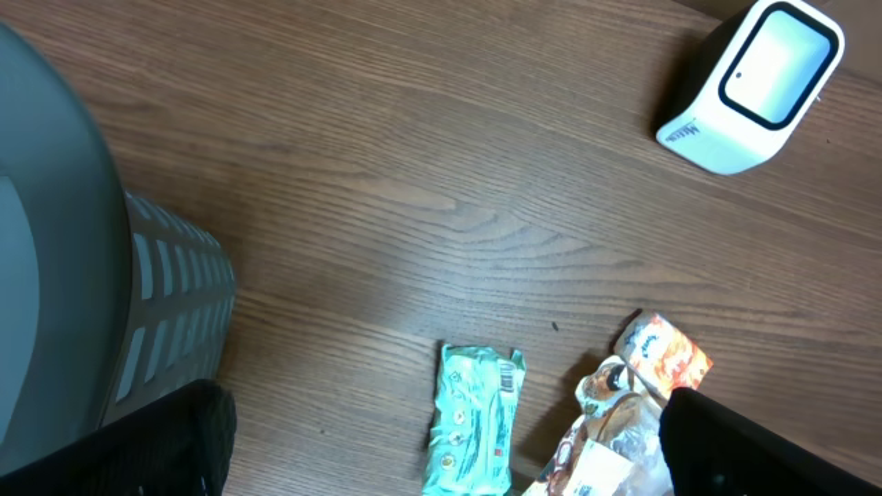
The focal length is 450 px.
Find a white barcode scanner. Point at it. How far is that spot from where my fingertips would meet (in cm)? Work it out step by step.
Where the fingertips would meet: at (438, 408), depth ≈ 9.5 cm
White barcode scanner: at (766, 61), depth ≈ 35.9 cm
Ahead = object depth - fingertip depth = 35.9 - 9.5 = 26.4 cm
Right of the fingertips ≈ 26.4 cm
Down from the fingertips ≈ -18.7 cm
Straight-line distance = √(ahead² + right² + down²) = √(26.4² + 26.4² + (-18.7)²) = 41.8 cm
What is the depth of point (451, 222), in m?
0.395
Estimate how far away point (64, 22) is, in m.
0.353
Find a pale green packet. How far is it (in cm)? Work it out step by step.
Position in the image: (478, 376)
Opposite edges: (435, 418), (511, 428)
Size in the image = √((511 - 435)² + (428 - 418)²) = 77 px
Actual size ≈ 6.3 cm
Distance from the camera = focal length · actual size / size in the image = 450 · 6.3 / 77 = 36.8 cm
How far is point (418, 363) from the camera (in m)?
0.386
